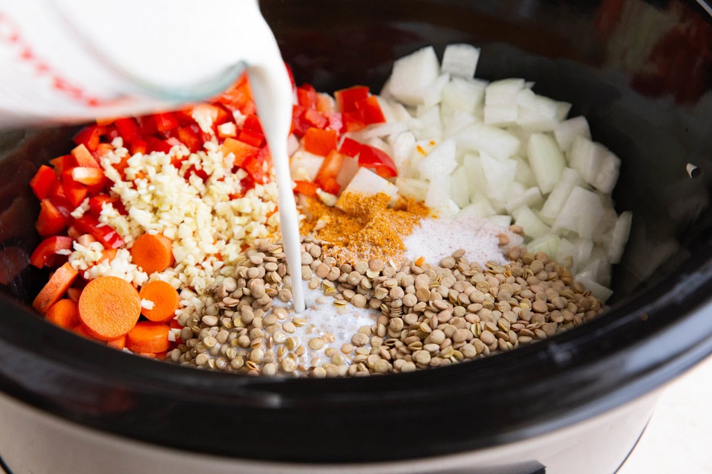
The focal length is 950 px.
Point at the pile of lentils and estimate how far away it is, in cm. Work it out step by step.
Pixel: (402, 304)
Edge pixels: (185, 325), (598, 300)
Size in the image = √((598 - 185)² + (325 - 300)²) = 414 px
Actual size ≈ 18.1 cm
Distance from the camera = focal length × actual size / size in the image = 950 × 18.1 / 414 = 41.5 cm
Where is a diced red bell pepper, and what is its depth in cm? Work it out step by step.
Pixel: (99, 231)
Edge pixels: (77, 219), (122, 246)
Size in the image = √((122 - 77)² + (246 - 219)²) = 52 px
Actual size ≈ 2.4 cm
Distance from the camera = focal length × actual size / size in the image = 950 × 2.4 / 52 = 43.8 cm
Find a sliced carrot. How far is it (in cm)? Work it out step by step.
Pixel: (109, 307)
Edge pixels: (103, 339), (114, 276)
Size in the image = √((114 - 103)² + (339 - 276)²) = 64 px
Actual size ≈ 2.8 cm
Distance from the camera = focal length × actual size / size in the image = 950 × 2.8 / 64 = 41.6 cm
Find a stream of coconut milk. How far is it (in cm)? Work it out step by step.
Pixel: (277, 136)
Edge pixels: (256, 2), (300, 311)
Size in the image = √((300 - 256)² + (311 - 2)²) = 312 px
Actual size ≈ 12.7 cm
Distance from the camera = focal length × actual size / size in the image = 950 × 12.7 / 312 = 38.7 cm
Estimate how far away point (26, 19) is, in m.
0.288
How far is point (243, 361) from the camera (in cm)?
39.9
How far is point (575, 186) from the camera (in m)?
0.462
